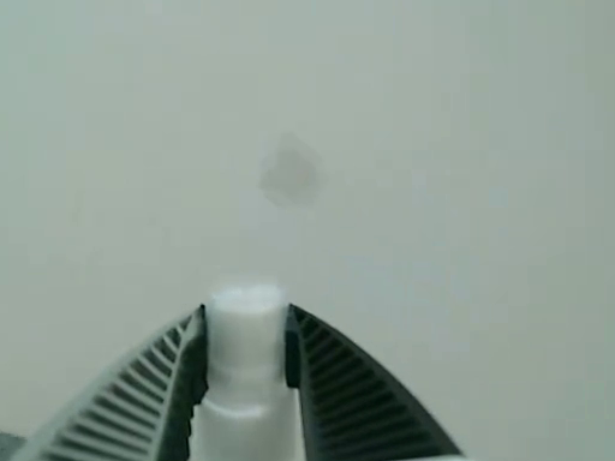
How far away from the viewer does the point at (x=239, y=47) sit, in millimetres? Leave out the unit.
513
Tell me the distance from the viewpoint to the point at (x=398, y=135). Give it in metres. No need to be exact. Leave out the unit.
0.59
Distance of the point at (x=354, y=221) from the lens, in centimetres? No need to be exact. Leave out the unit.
61
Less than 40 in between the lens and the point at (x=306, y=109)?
Yes.
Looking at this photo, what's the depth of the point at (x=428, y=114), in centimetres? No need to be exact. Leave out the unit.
59
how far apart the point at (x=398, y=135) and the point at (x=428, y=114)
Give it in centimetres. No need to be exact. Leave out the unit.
4
